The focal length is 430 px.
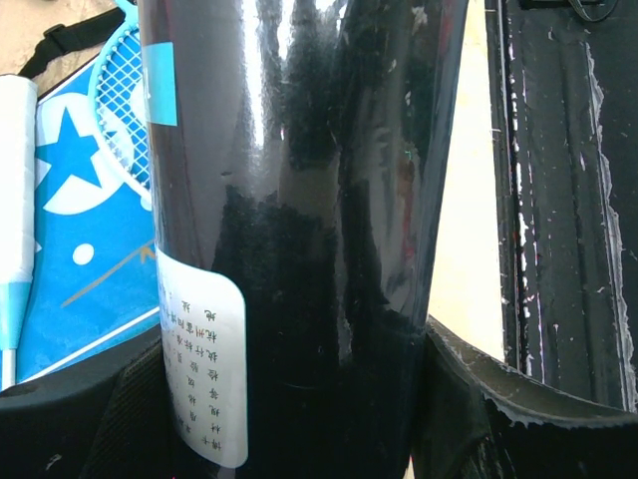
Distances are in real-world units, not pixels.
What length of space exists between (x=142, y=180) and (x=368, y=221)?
29.0cm

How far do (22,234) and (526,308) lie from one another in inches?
14.01

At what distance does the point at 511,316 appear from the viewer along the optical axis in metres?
0.289

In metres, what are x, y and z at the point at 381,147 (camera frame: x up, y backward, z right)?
(0.015, -0.069, 0.010)

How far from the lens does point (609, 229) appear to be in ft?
0.971

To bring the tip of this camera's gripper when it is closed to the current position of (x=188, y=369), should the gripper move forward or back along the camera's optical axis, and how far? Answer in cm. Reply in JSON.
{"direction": "back", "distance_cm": 6.2}

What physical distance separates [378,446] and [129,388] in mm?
54

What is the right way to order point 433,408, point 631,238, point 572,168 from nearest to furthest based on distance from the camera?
1. point 433,408
2. point 631,238
3. point 572,168

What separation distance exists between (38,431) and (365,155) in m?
0.064

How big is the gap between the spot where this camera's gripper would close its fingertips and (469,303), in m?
0.183

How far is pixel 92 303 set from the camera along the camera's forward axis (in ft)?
0.985

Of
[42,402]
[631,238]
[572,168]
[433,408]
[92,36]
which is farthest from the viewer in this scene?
[92,36]

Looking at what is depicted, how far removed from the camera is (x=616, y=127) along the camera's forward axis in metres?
0.318

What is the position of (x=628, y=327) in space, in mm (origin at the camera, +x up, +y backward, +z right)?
(-59, -275, 206)

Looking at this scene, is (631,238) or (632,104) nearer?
(631,238)

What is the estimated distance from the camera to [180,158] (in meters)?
0.072

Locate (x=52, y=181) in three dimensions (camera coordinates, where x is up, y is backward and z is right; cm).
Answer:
(4.5, -33.6, -20.6)

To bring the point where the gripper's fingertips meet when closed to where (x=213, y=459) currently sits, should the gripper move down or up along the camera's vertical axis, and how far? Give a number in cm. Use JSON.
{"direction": "down", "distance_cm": 1.9}

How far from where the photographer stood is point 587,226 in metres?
0.299

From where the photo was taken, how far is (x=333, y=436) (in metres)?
0.085

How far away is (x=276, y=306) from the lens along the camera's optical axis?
7.5 centimetres

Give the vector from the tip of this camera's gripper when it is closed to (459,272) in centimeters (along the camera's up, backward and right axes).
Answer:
(0.3, -15.4, 10.3)

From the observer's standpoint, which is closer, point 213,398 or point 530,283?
point 213,398

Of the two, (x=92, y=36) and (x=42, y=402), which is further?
(x=92, y=36)

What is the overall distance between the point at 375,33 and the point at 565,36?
1.222 feet

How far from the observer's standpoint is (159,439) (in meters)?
0.106

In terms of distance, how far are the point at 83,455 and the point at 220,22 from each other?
0.246ft
